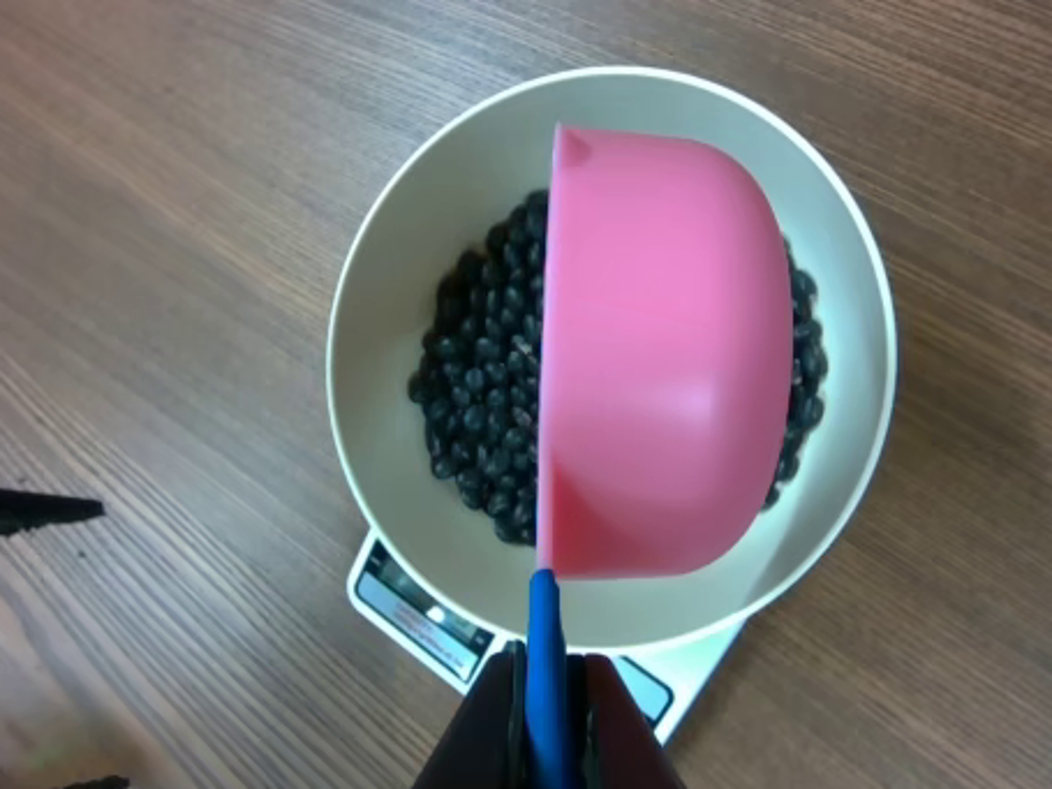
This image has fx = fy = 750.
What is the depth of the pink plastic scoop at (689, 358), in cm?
11.4
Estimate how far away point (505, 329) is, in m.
0.271
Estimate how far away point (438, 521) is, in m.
0.254
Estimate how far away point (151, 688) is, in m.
0.402
